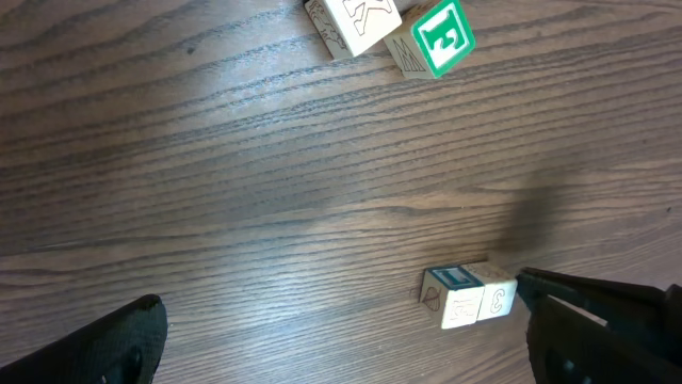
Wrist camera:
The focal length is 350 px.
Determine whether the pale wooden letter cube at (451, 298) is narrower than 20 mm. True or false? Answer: False.
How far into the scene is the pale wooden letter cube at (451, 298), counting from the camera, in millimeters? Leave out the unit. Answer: 228
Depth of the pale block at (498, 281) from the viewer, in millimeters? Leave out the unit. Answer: 243
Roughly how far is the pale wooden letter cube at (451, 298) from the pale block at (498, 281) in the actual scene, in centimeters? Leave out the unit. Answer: 4.2
